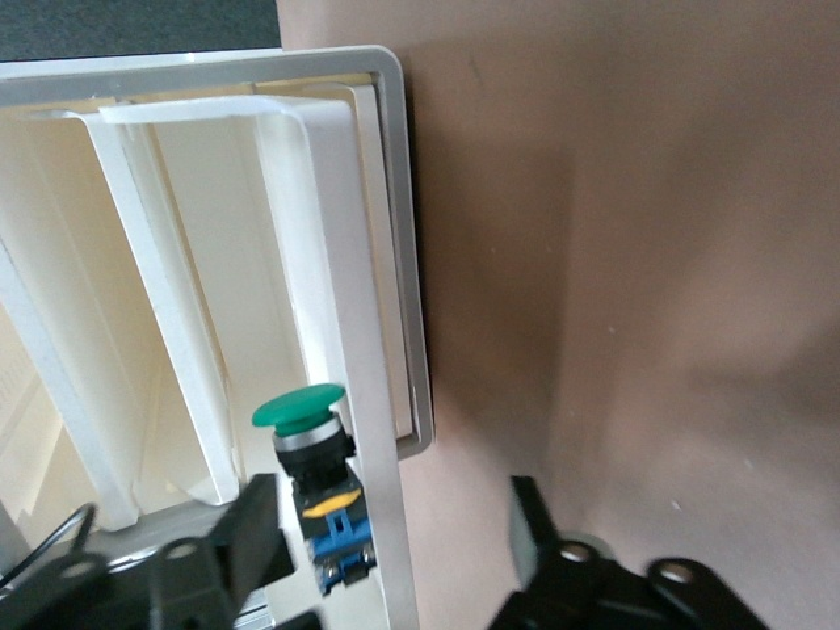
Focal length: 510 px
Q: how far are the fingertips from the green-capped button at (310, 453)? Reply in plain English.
The distance separating the green-capped button at (310, 453) from the fingertips is 2.3 in.
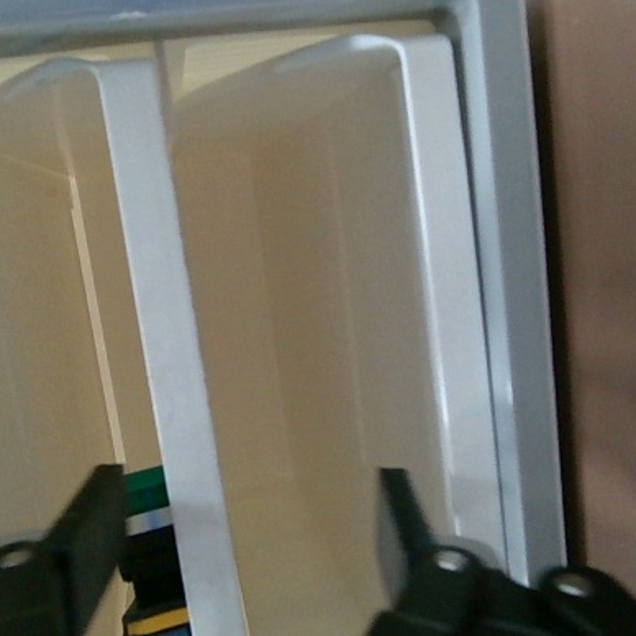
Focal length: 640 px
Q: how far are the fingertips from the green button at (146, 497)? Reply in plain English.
The distance separating the green button at (146, 497) from the fingertips is 1.3 in.
